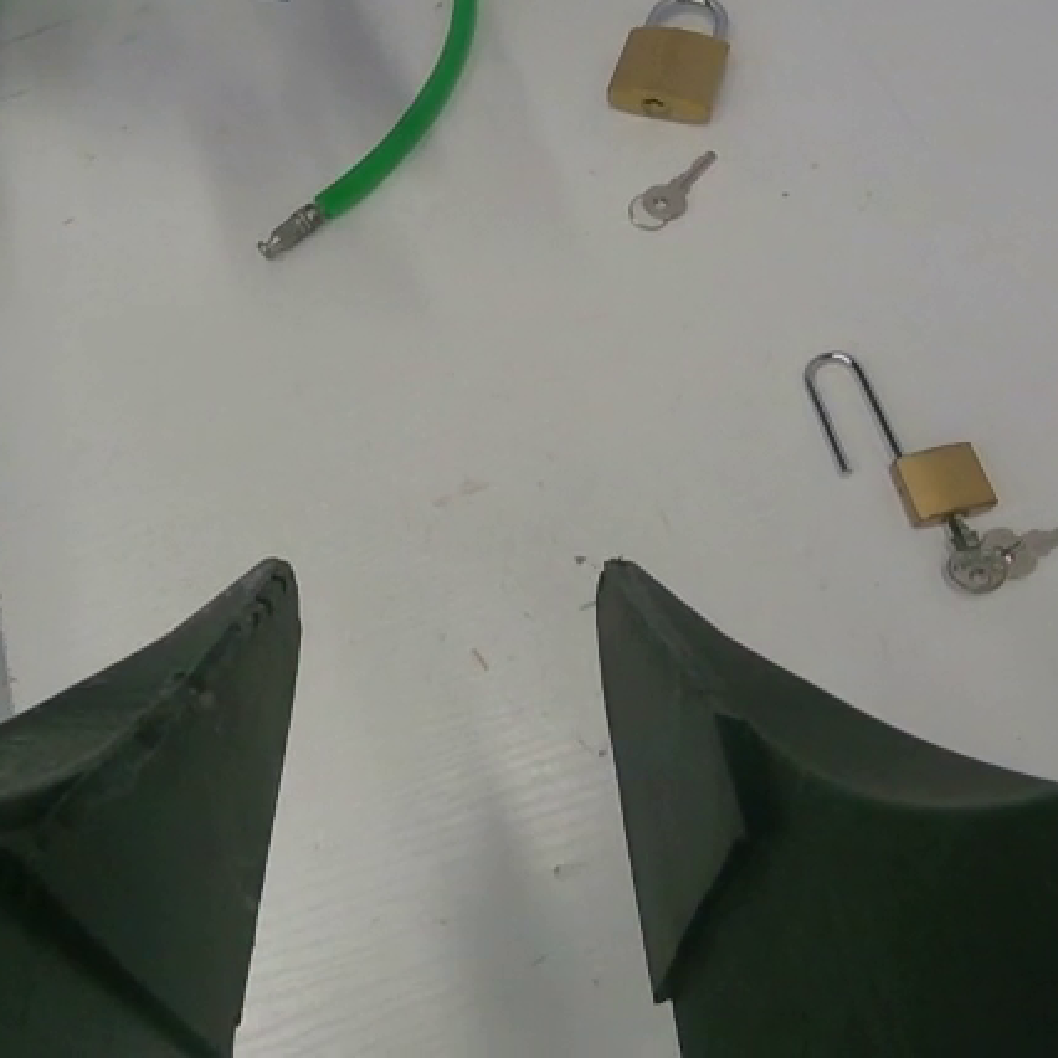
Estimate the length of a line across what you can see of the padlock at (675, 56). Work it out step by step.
Physical size ≈ 4.7 cm
Edges: (626, 43), (724, 69)
Size in the image = √((724 - 626)² + (69 - 43)²) = 101 px
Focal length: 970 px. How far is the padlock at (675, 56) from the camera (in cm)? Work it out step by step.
Depth = focal length × physical size / size in the image = 970 × 4.7 / 101 = 45.1 cm
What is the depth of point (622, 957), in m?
0.32
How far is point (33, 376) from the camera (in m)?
0.44
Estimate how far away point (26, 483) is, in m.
0.42
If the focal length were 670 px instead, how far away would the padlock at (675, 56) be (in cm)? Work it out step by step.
Depth = focal length × physical size / size in the image = 670 × 4.7 / 101 = 31.2 cm
